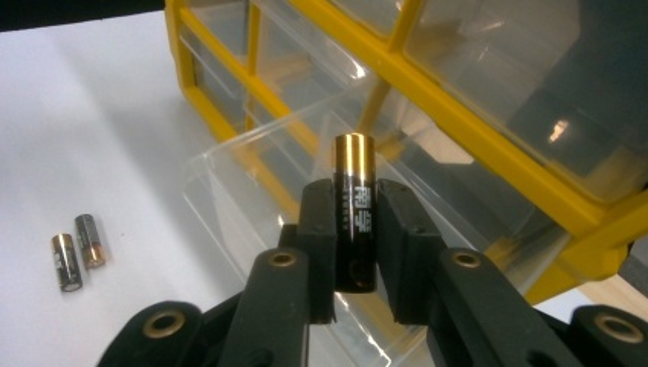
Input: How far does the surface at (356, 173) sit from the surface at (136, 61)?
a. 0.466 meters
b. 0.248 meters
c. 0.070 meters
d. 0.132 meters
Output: a
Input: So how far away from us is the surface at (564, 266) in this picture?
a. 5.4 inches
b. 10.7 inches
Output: a
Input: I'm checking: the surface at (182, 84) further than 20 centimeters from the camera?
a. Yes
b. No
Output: a
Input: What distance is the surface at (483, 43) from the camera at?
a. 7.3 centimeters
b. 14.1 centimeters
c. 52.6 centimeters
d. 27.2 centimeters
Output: b
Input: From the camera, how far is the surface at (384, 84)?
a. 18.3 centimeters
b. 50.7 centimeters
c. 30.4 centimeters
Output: a
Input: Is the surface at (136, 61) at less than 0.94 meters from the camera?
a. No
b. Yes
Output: b
